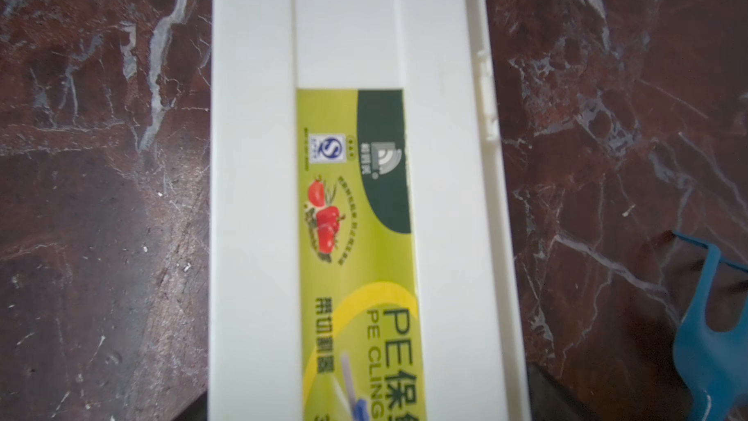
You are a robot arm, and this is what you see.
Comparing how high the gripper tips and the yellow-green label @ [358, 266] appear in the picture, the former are lower.
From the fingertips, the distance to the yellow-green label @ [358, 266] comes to 0.043 metres.
